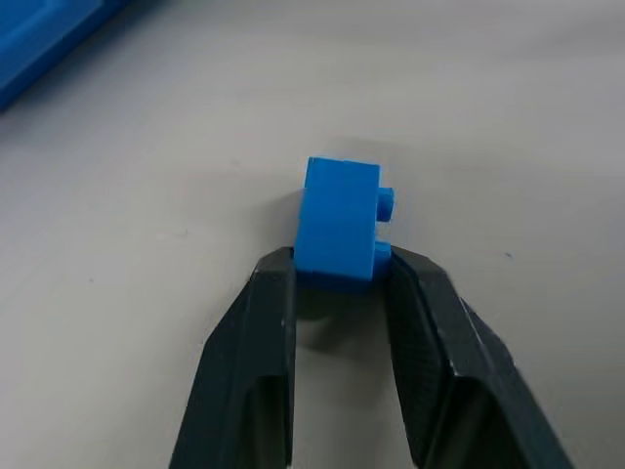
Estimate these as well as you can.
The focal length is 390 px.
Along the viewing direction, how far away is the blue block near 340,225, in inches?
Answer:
The camera is 3.5 inches from the blue block near 340,225.
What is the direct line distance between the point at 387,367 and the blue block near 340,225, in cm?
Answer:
They're about 3.8 centimetres apart.
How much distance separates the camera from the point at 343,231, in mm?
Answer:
89 millimetres from the camera.
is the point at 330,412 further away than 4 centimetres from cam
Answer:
yes
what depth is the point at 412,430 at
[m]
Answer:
It's about 0.069 metres away.
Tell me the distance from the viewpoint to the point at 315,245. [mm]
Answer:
It's about 88 millimetres away.
